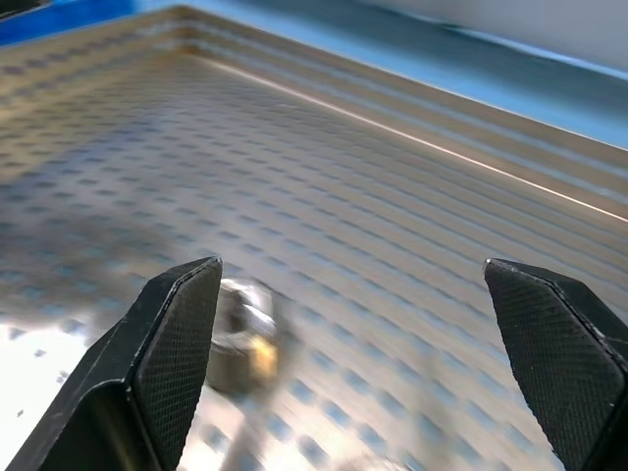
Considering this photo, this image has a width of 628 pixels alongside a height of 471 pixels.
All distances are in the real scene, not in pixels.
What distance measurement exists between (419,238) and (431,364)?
0.236 feet

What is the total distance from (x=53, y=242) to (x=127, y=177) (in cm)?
5.7

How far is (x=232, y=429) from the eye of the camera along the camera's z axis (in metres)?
0.130

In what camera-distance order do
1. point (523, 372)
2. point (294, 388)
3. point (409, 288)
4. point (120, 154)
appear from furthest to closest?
point (120, 154) > point (409, 288) > point (294, 388) > point (523, 372)

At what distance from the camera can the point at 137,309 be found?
6.9cm

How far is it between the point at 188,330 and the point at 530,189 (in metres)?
0.237

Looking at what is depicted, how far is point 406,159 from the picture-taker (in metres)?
0.255

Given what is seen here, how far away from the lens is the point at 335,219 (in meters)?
0.210

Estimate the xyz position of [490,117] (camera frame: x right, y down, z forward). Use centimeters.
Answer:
(11.6, -7.6, 24.5)

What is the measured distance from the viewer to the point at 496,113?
0.795 feet

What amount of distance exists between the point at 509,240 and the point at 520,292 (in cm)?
13.8

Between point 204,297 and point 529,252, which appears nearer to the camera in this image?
point 204,297

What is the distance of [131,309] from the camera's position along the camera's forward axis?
69mm

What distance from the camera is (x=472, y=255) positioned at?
199 mm

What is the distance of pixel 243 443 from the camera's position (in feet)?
0.418

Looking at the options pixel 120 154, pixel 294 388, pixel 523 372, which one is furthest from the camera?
pixel 120 154

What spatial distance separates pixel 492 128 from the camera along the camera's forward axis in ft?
0.812

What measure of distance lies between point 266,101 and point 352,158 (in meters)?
0.092

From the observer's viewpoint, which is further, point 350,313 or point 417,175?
point 417,175

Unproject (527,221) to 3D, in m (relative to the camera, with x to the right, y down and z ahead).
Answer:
(0.126, -0.009, 0.221)

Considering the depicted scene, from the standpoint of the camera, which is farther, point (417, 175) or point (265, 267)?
point (417, 175)

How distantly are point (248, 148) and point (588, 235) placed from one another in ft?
0.682

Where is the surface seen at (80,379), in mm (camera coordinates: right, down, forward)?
(-34, 21, 57)
